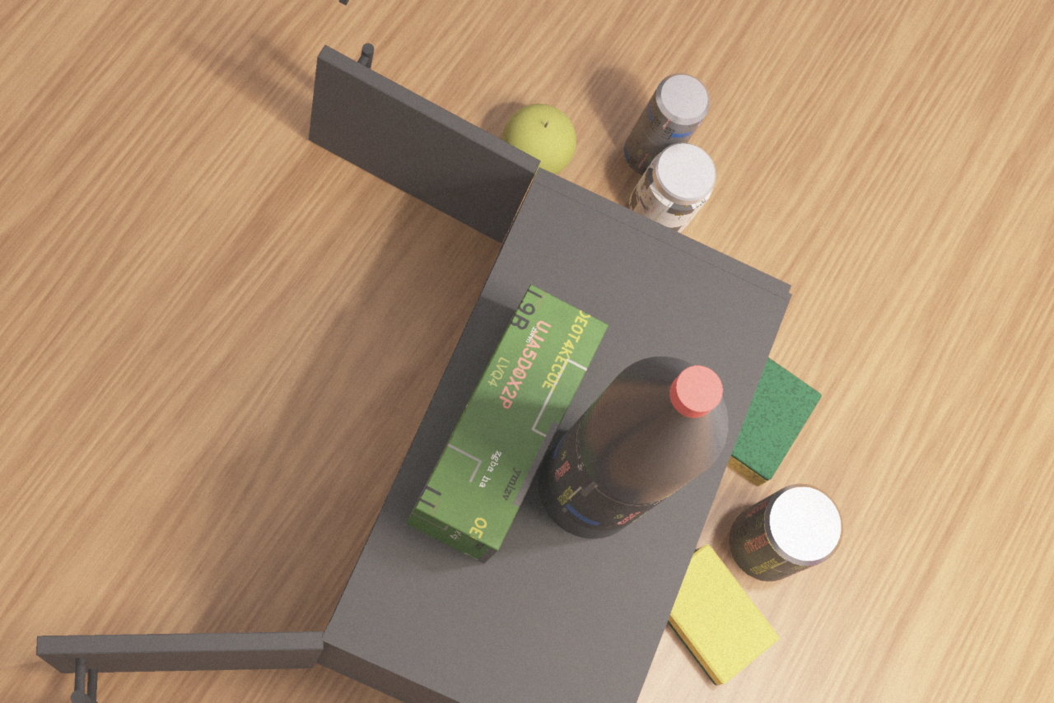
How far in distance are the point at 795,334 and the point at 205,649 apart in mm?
673

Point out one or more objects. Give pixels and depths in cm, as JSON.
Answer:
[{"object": "bottle", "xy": [634, 446], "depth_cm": 100.1}]

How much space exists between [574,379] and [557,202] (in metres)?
0.192

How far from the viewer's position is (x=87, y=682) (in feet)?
4.148

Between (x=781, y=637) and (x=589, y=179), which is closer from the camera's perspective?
(x=781, y=637)

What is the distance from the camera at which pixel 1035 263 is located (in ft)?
5.212

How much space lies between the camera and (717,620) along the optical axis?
1391 mm

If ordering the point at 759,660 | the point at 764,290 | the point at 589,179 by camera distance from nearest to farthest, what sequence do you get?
the point at 764,290, the point at 759,660, the point at 589,179

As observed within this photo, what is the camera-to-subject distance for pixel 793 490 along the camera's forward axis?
135.1cm

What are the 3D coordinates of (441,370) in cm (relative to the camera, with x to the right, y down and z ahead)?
(-8.1, 1.8, 143.8)

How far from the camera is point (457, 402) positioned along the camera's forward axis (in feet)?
4.086

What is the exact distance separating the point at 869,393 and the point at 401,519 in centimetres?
54.4

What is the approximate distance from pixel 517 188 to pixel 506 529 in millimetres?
349

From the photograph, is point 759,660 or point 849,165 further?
point 849,165

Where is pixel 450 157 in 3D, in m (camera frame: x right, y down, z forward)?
(-0.069, -0.175, 1.366)

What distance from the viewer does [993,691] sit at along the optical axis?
144.8cm

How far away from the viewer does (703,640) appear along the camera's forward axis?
4.539 ft

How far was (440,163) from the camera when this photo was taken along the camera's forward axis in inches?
54.53
